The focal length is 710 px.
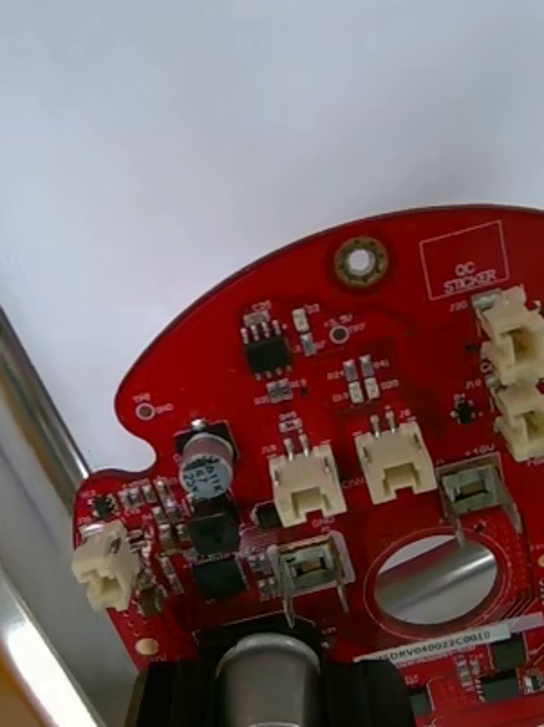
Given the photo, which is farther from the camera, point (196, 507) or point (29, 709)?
point (29, 709)

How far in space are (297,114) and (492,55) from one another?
0.044 m

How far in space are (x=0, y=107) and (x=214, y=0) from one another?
46mm

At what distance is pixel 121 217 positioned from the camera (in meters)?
0.145

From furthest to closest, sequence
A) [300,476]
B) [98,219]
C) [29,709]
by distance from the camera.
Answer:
[29,709], [98,219], [300,476]

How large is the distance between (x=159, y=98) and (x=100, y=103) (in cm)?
1.2

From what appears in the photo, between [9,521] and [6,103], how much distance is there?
0.091 meters

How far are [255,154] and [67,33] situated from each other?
42mm

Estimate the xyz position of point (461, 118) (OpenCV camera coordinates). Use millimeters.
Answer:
(41, -53, 151)

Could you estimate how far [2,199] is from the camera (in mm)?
140

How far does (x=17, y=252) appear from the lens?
144 mm

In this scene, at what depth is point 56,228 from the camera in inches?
5.66

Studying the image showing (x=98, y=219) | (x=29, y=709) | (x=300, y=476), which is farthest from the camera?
(x=29, y=709)

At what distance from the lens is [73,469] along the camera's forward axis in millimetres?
161

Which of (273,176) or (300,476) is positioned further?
(273,176)

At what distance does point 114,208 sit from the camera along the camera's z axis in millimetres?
144

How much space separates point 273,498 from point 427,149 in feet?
0.266

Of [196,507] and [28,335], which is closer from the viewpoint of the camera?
[196,507]

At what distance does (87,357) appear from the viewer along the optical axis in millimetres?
154

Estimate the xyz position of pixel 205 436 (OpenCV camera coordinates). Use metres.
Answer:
(-0.012, 0.013, 0.123)

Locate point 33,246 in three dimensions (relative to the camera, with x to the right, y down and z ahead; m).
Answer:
(-0.049, -0.024, 0.144)

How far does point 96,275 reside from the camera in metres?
0.148

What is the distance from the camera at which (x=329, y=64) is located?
0.142 meters
